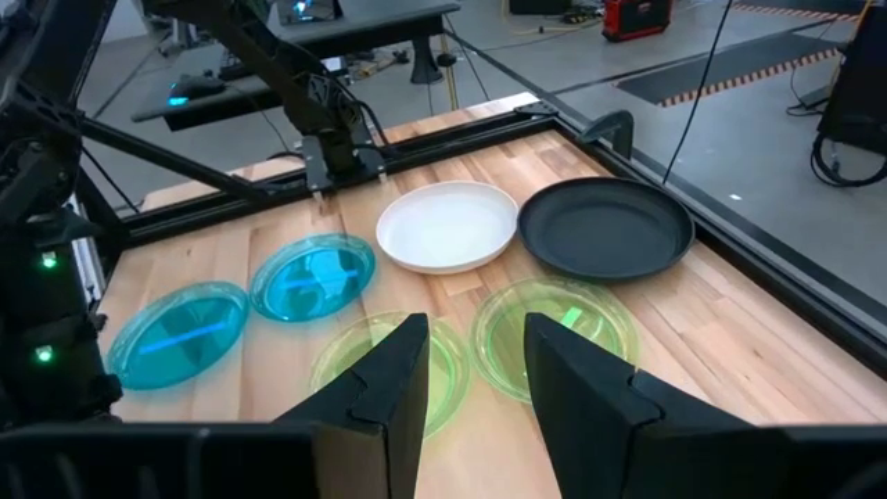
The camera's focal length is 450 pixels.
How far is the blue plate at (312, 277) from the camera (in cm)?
53.9
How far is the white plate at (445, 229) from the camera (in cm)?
58.8
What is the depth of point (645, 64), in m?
3.137
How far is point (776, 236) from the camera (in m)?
1.721
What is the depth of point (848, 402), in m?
0.346
